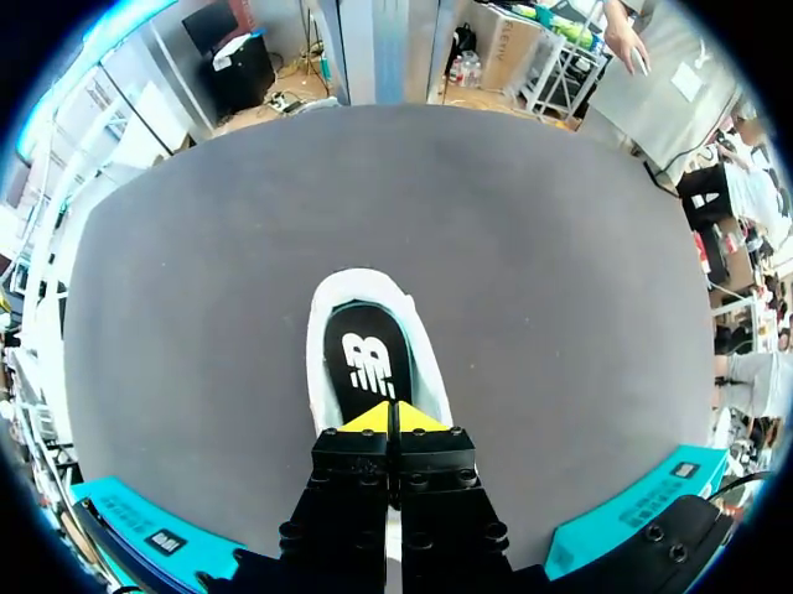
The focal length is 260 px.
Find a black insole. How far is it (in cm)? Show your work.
Location: (367, 352)
Edge pixels: (328, 369), (407, 345)
Size in the image = sqrt((407 - 328)^2 + (369 - 345)^2) = 83 px
Real size ≈ 5.6 cm
Distance = focal length * real size / size in the image = 260 * 5.6 / 83 = 17.5 cm
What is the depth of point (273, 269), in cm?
26.9
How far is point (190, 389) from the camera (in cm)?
23.6
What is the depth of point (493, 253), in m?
0.276
